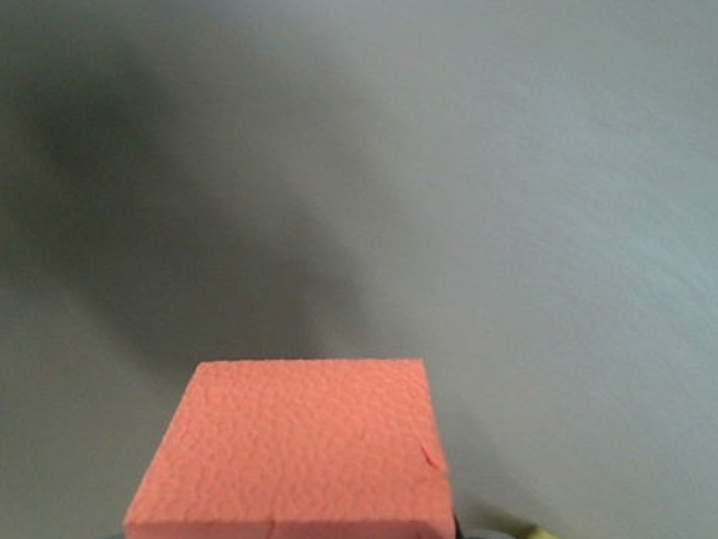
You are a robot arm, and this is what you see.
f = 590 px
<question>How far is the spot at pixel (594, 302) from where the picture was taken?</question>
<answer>22.4 centimetres</answer>
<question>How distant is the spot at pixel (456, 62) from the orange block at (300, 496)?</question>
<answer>16.2 centimetres</answer>
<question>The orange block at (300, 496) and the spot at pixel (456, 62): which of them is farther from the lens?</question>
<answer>the spot at pixel (456, 62)</answer>
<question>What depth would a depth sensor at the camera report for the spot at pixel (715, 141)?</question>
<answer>20.8 centimetres</answer>
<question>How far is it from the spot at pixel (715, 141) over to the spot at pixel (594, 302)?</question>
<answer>6.9 centimetres</answer>
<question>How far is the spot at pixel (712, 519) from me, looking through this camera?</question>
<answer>23.8 centimetres</answer>
